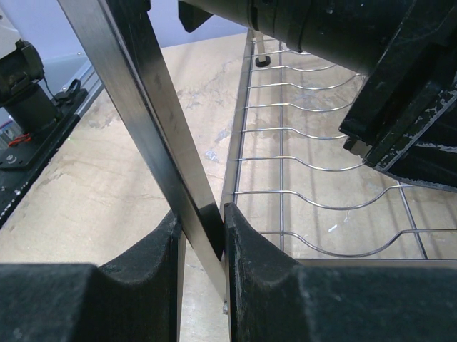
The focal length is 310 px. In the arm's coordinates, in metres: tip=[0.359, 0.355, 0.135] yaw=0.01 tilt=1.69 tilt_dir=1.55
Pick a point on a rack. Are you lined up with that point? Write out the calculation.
Rack: at (299, 92)
Spot straight below the gripper: (250, 308)
Error right in the picture ≈ 0.091 m
Error up in the picture ≈ 0.266 m
Picture right, in the arm's axes = (cos(yaw), sin(yaw)) = (cos(0.01), sin(0.01)) = (1.000, 0.010)
Picture up, in the arm's axes = (-sin(yaw), cos(yaw)) = (-0.010, 1.000)
Move = error right · picture right + error up · picture up = 0.091 · (1.000, 0.010) + 0.266 · (-0.010, 1.000) = (0.088, 0.267) m
Goal = tip + move = (0.359, 0.355) + (0.088, 0.267) = (0.447, 0.622) m
Distance to move = √(0.088² + 0.267²) = 0.281 m
Lined up (within 0.02 m)? 0.281 ≥ 0.02, so no
